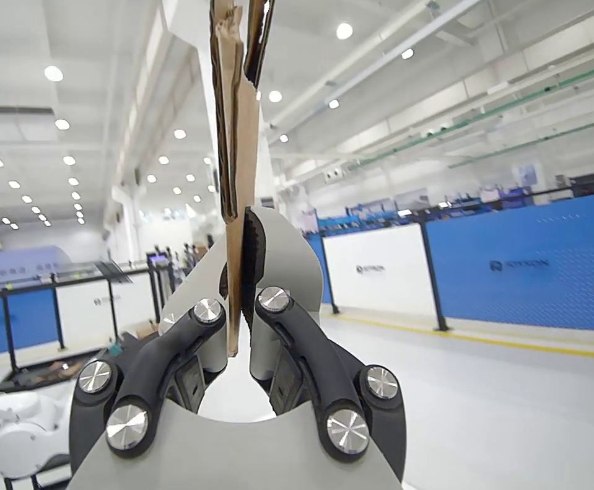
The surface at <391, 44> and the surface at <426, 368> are 406.9 centimetres apart.
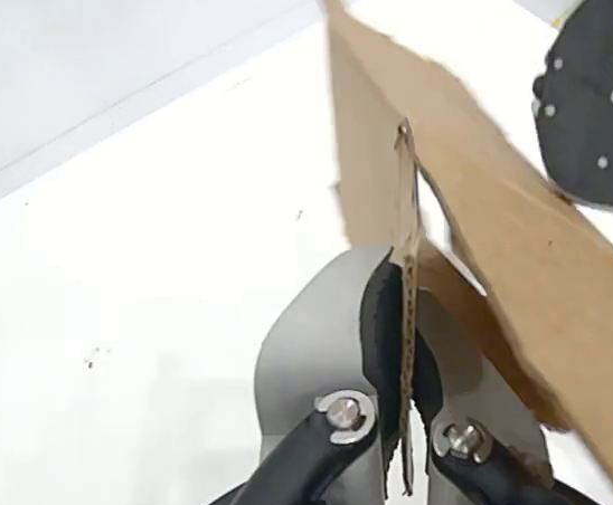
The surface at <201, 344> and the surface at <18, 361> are 10.5 centimetres apart.
